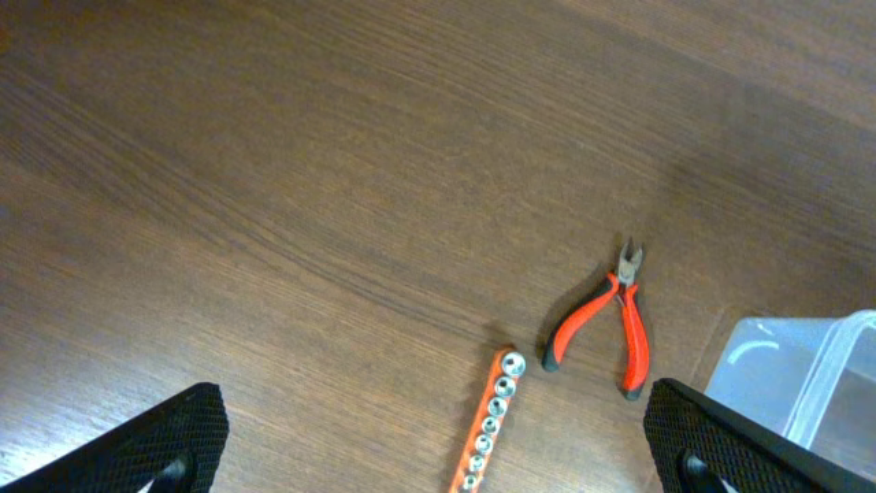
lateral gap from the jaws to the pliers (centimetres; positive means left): -13.1
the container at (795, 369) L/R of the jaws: right
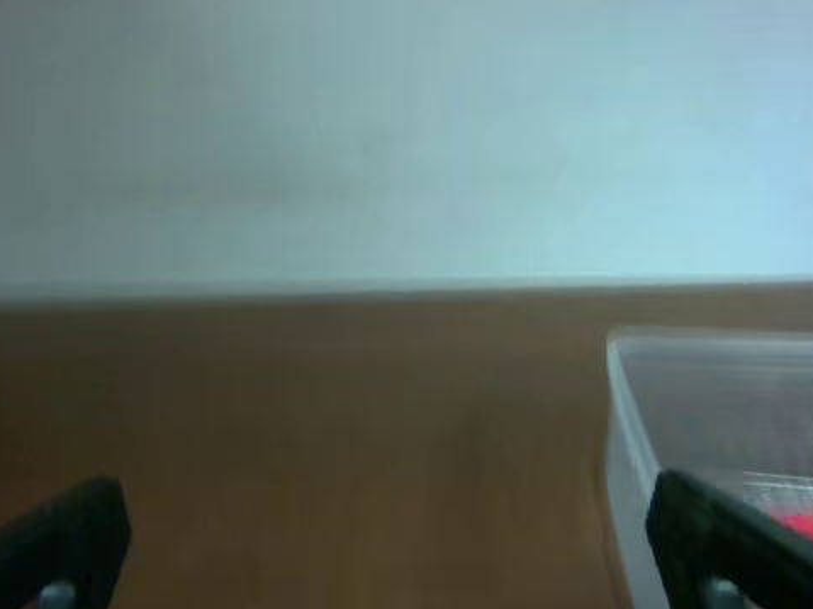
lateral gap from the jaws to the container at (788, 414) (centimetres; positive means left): -23.5
